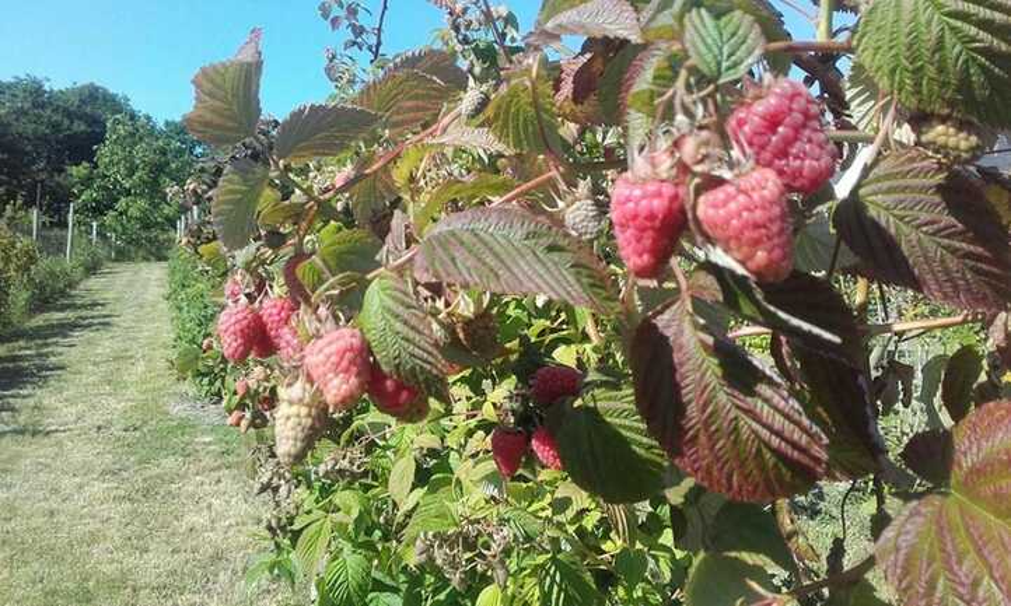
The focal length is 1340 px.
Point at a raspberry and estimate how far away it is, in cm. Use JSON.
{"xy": [786, 135], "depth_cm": 29.6}
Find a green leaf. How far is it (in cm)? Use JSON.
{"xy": [721, 412], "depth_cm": 31.3}
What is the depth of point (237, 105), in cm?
39.0
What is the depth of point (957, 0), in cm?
31.8
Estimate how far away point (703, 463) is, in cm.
31.3
